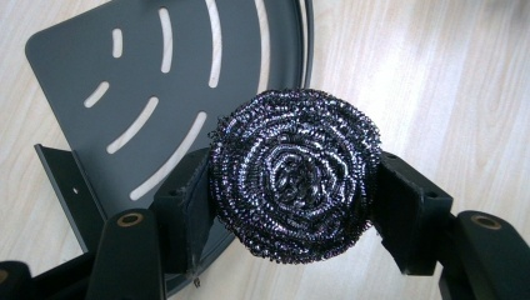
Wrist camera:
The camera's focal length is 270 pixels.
Input: If the round steel-wool scourer were picked up and set down at the dark grey quarter-round slotted tray at pixel column 96, row 178, which way would it have moved across the image: left or right?
Output: left
Input: At a 3 centimeters opening, is the round steel-wool scourer too wide for the gripper fingers? Answer yes or no.
Output: yes
Input: Does the dark grey quarter-round slotted tray at pixel column 96, row 178 lie closer to the camera than the round steel-wool scourer, or farther from it?
Output: farther
